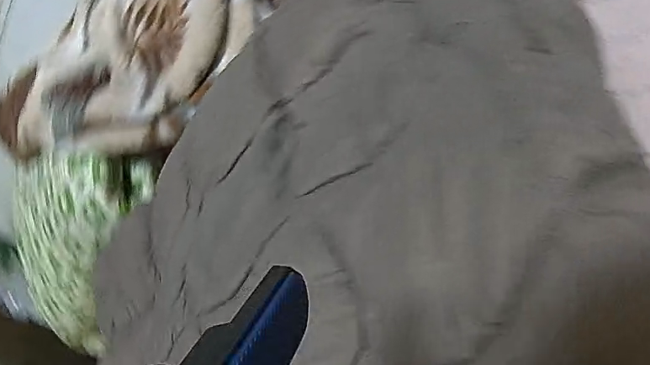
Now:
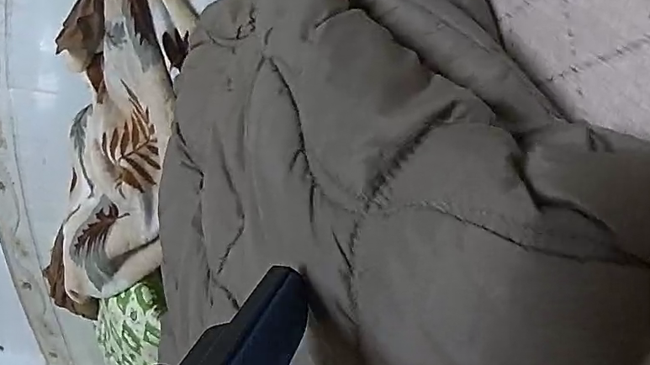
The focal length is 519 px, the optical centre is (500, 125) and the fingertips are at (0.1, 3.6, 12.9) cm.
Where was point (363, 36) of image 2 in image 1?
[518, 65]
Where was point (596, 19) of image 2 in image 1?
out of view
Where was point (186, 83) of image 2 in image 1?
[283, 9]
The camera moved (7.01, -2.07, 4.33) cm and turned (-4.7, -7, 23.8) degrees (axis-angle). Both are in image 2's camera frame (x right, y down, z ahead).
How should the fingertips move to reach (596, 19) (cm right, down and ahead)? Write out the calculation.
In image 1: out of view, so can't triangulate
Estimated depth ≈ 15.9 cm
Right of the camera = (x - centre x) * depth / focal length = (596 - 500) * 15.9 / 519 = 2.9 cm
Down from the camera = (y - centre y) * depth / focal length = (19 - 125) * 15.9 / 519 = -3.2 cm
From the fingertips = (right, down, depth) - fingertips = (2.9, -3.2, 15.9) - (0.1, 3.6, 12.9) = (2.8, -6.8, 3.0) cm
Between the fingers? no
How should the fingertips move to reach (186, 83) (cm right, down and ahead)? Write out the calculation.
In image 1: (283, 9)
Lens distortion: too large to triangulate
Estimated depth ≈ 26.8 cm
Right of the camera ≈ -18.7 cm
Down from the camera ≈ -2.5 cm
From the fingertips = (right, down, depth) - fingertips = (-18.7, -2.5, 26.8) - (0.1, 3.6, 12.9) = (-18.8, -6.1, 13.9) cm
Between the fingers? no
